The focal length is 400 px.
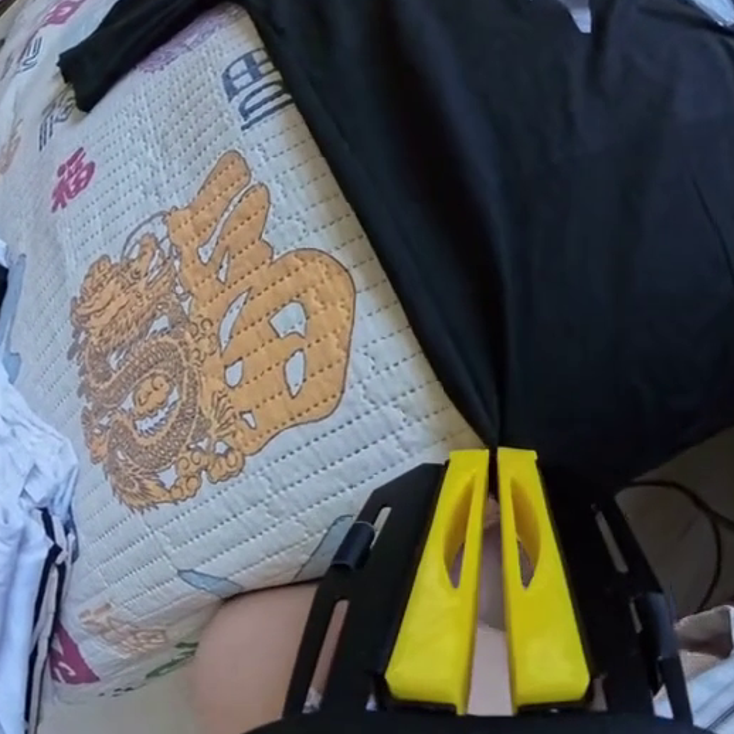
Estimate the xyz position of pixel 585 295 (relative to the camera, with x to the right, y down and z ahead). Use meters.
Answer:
(0.111, -0.042, 0.188)

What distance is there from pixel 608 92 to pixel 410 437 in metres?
0.243

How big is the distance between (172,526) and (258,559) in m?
0.062

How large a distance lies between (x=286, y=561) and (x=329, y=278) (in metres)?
0.160

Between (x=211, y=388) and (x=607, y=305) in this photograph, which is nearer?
(x=607, y=305)

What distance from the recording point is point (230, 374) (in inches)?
9.15

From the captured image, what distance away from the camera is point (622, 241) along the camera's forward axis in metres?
0.184

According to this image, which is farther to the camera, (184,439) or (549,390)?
(184,439)

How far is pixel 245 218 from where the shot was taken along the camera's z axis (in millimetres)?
240

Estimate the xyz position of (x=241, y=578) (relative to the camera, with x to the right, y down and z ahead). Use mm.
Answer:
(-84, 122, 222)

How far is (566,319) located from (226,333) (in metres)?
0.191

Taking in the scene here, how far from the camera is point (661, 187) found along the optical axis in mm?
180

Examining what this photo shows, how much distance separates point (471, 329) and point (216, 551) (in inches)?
7.74

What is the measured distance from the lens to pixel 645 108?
18.4cm

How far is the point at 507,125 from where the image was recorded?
202 mm

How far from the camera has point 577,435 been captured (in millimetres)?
191

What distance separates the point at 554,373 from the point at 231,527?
203 mm

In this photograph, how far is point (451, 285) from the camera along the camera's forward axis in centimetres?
20.4

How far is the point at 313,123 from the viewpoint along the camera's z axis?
0.229 meters

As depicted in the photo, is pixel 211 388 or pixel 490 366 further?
pixel 211 388

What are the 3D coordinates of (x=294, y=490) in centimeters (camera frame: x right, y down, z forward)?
(-4.2, 6.5, 21.4)
